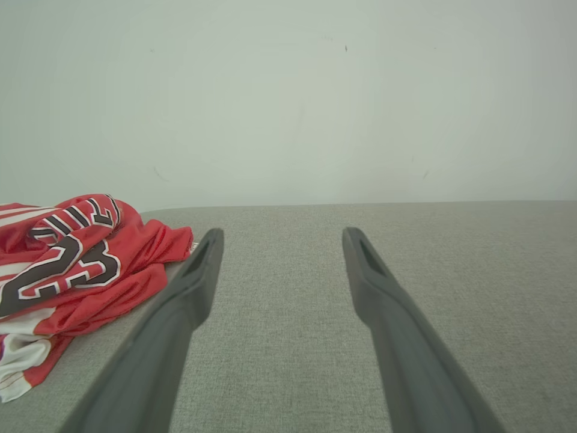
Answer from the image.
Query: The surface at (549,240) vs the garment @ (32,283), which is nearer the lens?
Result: the garment @ (32,283)
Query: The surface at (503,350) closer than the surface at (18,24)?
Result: yep
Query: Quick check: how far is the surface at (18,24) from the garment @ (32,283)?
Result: about 59.5 centimetres
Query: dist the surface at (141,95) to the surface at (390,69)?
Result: about 48.2 centimetres
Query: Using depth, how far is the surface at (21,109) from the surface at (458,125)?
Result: about 89.8 centimetres
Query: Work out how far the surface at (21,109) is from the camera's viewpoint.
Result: about 57.0 centimetres
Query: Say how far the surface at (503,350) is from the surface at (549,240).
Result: about 21.2 centimetres
